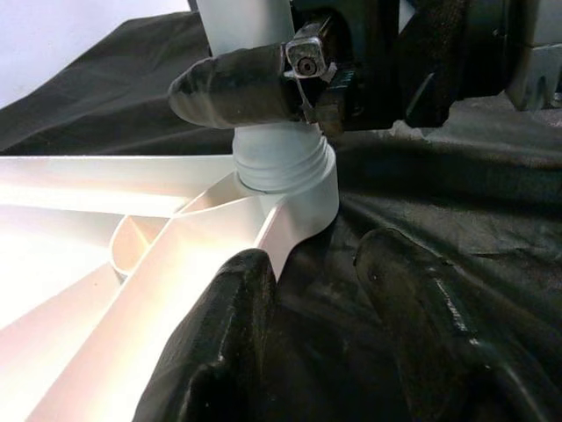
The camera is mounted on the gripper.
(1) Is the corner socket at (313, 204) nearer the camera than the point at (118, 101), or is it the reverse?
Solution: The corner socket at (313, 204)
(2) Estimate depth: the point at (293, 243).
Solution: Approximately 0.196 m
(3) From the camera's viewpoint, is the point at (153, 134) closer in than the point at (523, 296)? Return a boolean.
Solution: False
